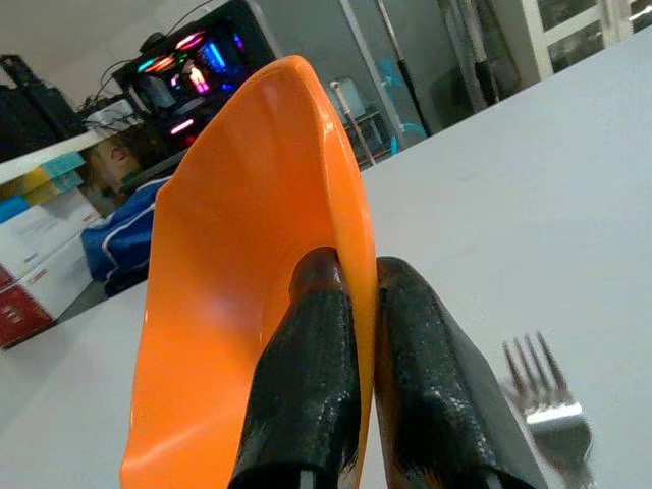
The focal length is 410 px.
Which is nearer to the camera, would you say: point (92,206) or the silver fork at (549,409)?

That's the silver fork at (549,409).

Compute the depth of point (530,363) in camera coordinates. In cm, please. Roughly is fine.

Maybe 23 cm.

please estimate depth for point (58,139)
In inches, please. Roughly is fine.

Approximately 41 in.

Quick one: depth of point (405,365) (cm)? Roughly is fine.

The camera is 6 cm from point (405,365).

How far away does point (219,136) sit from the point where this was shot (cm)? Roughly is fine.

Around 16 cm.

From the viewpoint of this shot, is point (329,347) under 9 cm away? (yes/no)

Yes.

